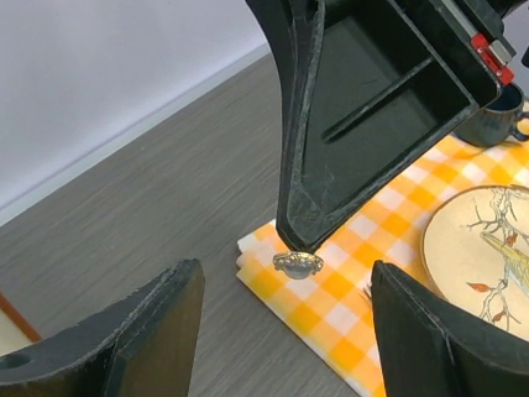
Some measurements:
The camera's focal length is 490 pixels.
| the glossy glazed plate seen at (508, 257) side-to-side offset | 22.9 cm to the right. |
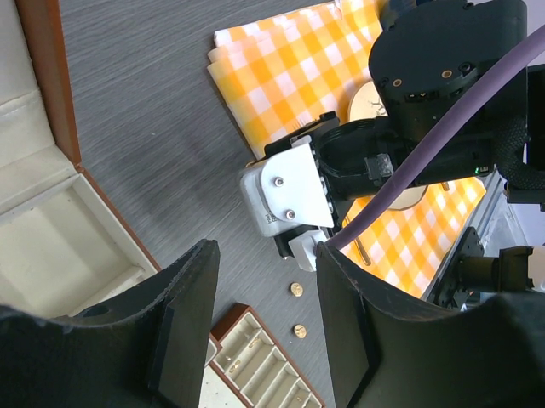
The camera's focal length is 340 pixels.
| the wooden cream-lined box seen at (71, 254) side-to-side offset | 15.1 cm to the left. |
